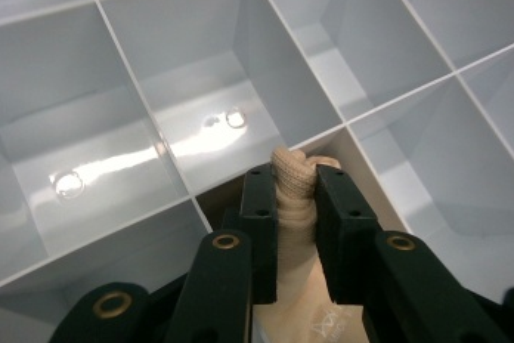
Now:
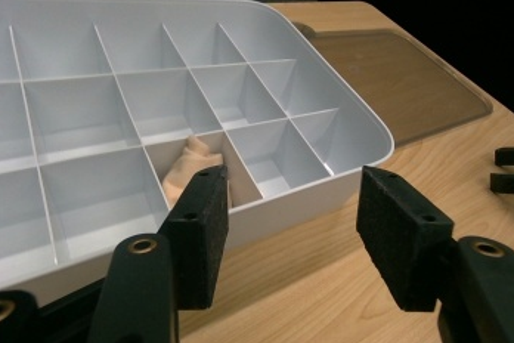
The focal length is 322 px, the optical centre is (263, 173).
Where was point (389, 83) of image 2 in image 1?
out of view
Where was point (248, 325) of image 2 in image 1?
out of view
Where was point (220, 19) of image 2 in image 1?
out of view
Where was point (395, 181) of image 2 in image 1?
on the gripper
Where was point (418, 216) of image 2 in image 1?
on the gripper
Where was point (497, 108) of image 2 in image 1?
out of view
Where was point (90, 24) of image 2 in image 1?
out of view
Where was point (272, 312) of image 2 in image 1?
out of view
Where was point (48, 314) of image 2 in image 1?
on the gripper
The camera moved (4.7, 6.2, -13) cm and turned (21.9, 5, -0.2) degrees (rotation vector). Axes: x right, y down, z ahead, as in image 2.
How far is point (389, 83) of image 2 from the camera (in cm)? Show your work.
Match in image 1: out of view, so can't triangulate
Estimated depth ≈ 47.5 cm
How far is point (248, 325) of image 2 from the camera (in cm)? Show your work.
Match in image 1: out of view, so can't triangulate
Estimated depth ≈ 21.9 cm
